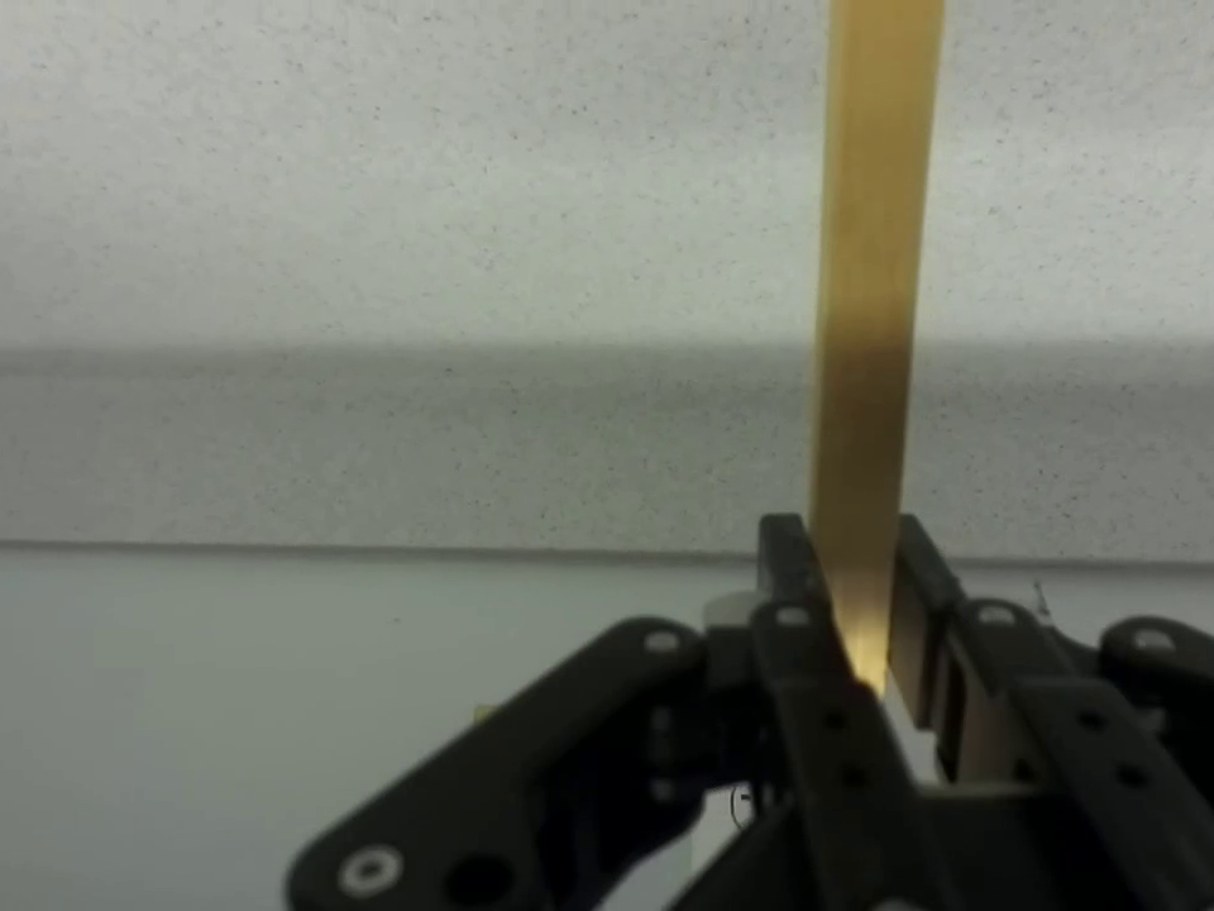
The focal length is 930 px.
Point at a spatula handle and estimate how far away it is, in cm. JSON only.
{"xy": [873, 228], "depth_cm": 13.1}
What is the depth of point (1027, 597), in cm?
45.4
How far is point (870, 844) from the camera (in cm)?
7.8
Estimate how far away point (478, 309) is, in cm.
46.1
